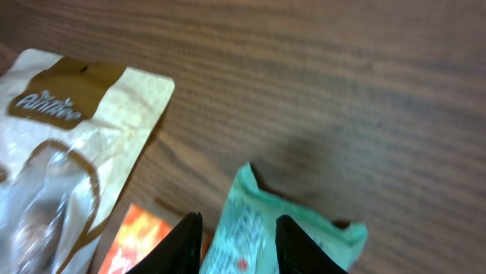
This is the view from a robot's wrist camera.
Prompt: To pan the camera from the beige PanTree pouch at (81, 109) toward the packet at (241, 252), which way should it turn, left or right?
Response: right

Prompt: Which way would a fan aimed from the packet at (241, 252) at the beige PanTree pouch at (81, 109) push the air, left or right as seen by the camera?
Response: left

